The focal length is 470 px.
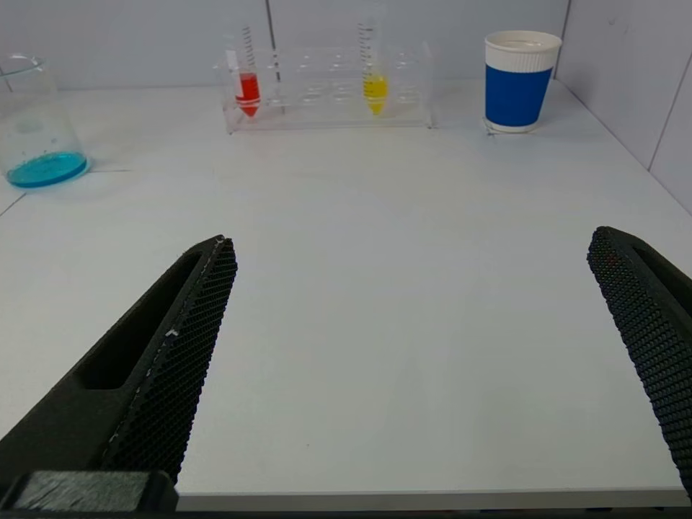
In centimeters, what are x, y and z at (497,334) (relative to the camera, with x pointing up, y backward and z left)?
(-4.5, -27.8, -9.2)

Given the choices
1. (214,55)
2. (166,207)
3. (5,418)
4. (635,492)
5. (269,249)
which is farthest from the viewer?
(214,55)

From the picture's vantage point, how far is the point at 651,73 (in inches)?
16.30

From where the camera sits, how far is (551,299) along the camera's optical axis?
11.70 inches

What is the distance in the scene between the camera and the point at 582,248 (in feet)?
1.108

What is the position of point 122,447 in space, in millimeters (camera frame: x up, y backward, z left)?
(-28, -72, 33)

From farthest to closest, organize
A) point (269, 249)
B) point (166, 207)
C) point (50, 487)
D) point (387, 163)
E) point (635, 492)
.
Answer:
point (387, 163) → point (166, 207) → point (269, 249) → point (635, 492) → point (50, 487)

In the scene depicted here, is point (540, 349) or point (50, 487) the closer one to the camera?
point (50, 487)

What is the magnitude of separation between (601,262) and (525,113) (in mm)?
418

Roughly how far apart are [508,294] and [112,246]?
0.983ft

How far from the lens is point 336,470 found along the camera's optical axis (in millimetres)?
218

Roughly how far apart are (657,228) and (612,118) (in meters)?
0.194

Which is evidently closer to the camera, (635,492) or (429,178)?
(635,492)

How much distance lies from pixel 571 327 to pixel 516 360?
0.046 metres

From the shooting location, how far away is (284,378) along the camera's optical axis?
10.36 inches

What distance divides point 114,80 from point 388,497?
0.711 meters

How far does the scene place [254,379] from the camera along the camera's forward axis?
0.264m

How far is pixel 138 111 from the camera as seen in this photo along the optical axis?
2.033 feet

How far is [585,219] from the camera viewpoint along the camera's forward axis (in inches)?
14.43

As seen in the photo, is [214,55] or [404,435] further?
[214,55]

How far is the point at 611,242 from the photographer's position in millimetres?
107

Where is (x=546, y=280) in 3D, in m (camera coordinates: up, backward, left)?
(-0.014, -0.313, -0.138)

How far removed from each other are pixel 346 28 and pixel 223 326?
49.8 cm
